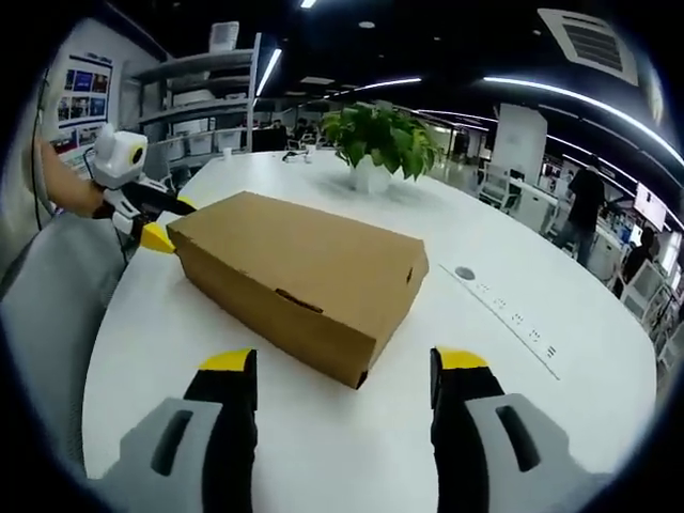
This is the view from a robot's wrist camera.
- Determine whether the round grommet seen at (x=465, y=274) is positioned farther from the camera than the potted green plant seen at (x=379, y=134).
A) Yes
B) No
- B
- What depth would a depth sensor at the camera report for the spot at (x=325, y=156)?
A) 102 in
B) 29 in
C) 55 in
D) 190 in
- C
- Depth reading at the spot at (x=281, y=95)?
A) 476 in
B) 317 in
C) 141 in
D) 211 in
- D
- distance from camera to the spot at (x=480, y=211)?
A) 18 in
B) 28 in
- B
